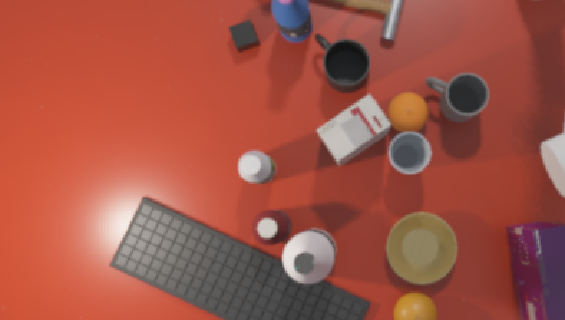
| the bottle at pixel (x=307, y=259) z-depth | 1.09 m |
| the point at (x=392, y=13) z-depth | 1.37 m |
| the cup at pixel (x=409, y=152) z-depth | 1.38 m |
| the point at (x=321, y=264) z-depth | 1.17 m |
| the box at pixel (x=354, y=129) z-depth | 1.23 m |
